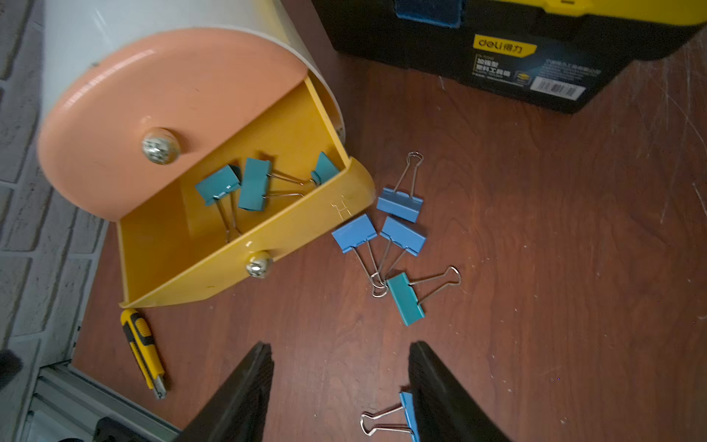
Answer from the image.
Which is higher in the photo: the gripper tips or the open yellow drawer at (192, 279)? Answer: The open yellow drawer at (192, 279).
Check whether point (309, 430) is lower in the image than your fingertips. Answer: Yes.
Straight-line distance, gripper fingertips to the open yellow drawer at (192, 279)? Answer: 0.159 m.
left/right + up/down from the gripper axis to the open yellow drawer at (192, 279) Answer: 0.122 m left and 0.042 m down.
